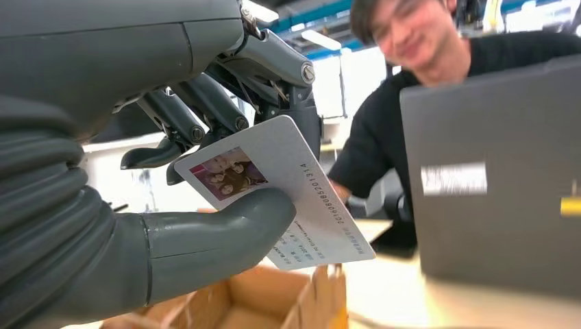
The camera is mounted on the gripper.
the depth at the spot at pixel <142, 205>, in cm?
92.8 cm or so.
